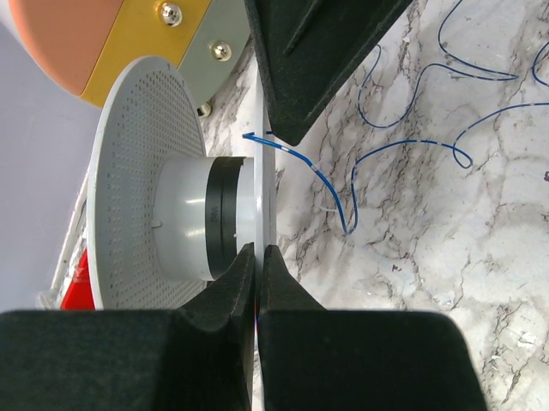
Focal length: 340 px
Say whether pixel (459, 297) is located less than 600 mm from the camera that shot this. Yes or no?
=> Yes.
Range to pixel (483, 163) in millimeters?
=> 307 mm.
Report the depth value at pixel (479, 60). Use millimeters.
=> 311 mm.
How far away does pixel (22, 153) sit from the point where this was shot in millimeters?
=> 514 mm.
